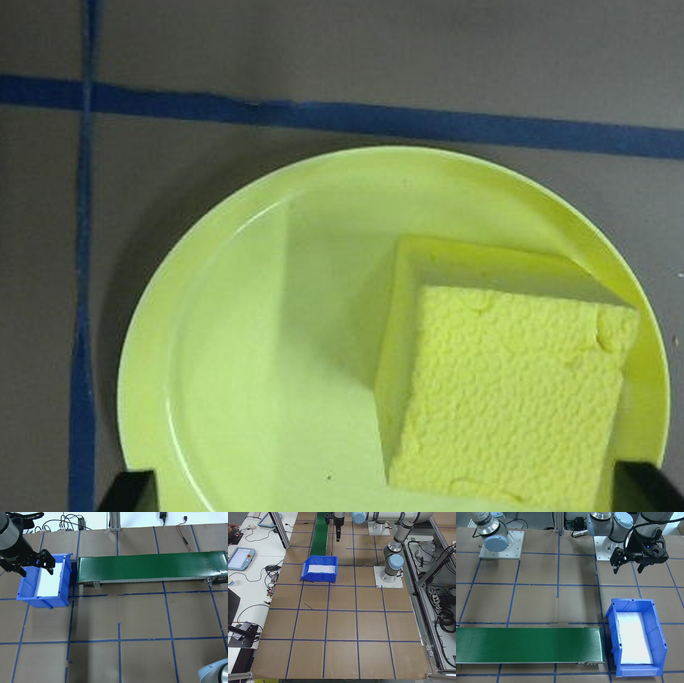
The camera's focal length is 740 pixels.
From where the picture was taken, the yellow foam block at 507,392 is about 21.4 cm away.
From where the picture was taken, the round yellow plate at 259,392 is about 27.1 cm away.
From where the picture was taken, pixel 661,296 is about 26.5 cm away.
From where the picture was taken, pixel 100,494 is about 28.9 cm away.
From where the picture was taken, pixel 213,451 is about 27.6 cm away.
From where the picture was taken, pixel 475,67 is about 24.6 cm away.
